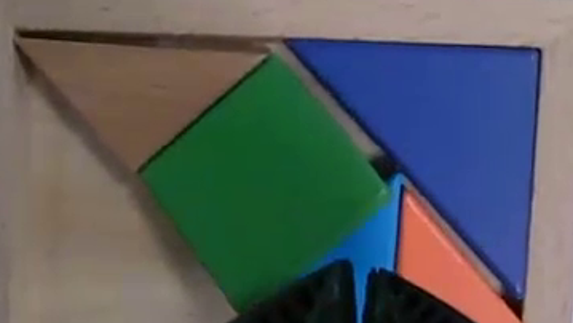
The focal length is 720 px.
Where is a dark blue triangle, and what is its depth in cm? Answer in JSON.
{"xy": [450, 123], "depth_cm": 13.7}
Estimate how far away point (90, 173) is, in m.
0.147
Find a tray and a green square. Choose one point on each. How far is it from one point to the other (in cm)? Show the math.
Tray: at (29, 317), depth ≈ 14.9 cm
Green square: at (264, 179), depth ≈ 13.5 cm
Gap in the image plane ≈ 5.8 cm
Depth gap = 14.9 - 13.5 = 1.4 cm
Total distance = √(gap in the image plane² + depth gap²) = √(5.8² + 1.4²) = 6.0 cm
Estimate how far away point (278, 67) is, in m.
0.135
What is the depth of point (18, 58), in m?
0.144
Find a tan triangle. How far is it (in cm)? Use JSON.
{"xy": [131, 93], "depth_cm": 13.8}
